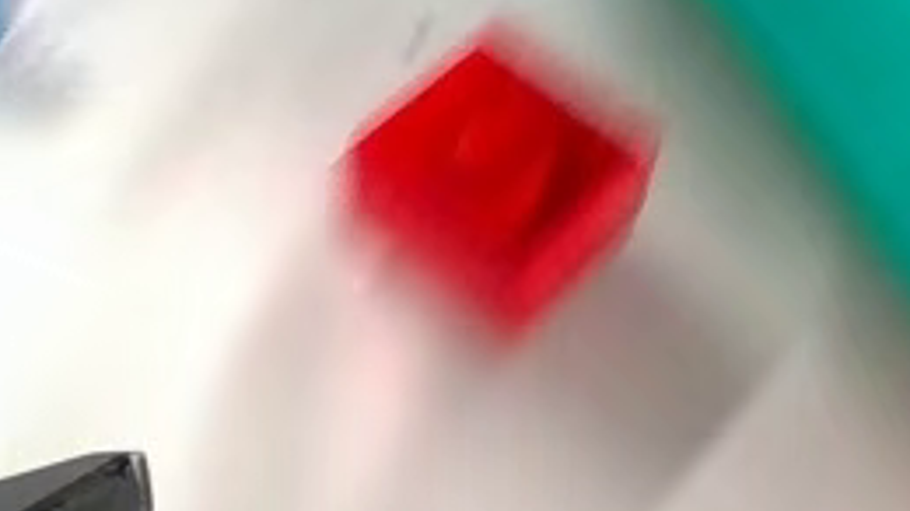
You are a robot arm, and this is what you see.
From the image, the width of the red block at pixel [502, 187] is estimated at 36 millimeters.
